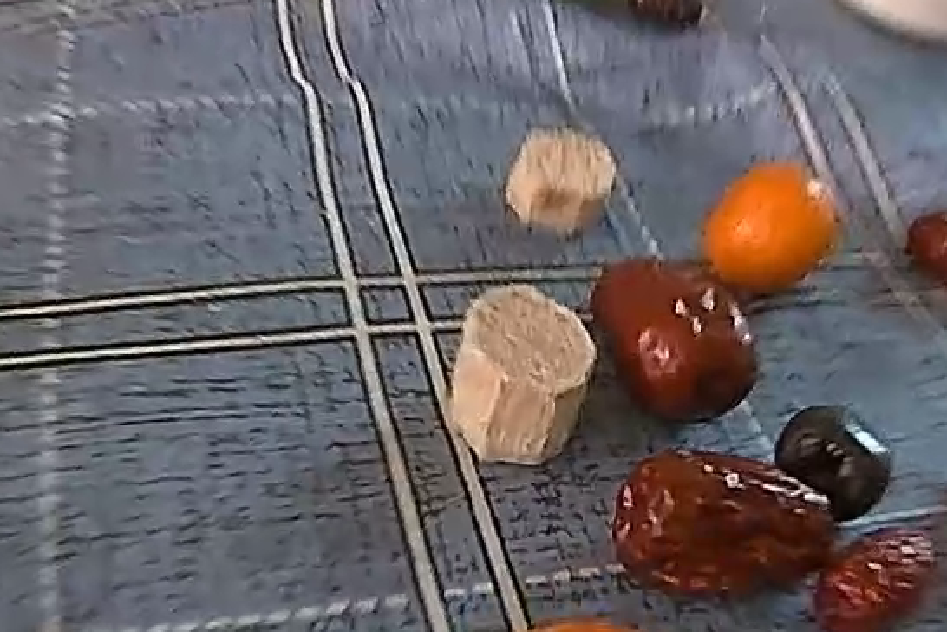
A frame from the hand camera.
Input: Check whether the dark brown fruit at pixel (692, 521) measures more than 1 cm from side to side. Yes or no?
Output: yes
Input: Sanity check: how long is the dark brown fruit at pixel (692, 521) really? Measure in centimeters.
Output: It's about 4 cm long.
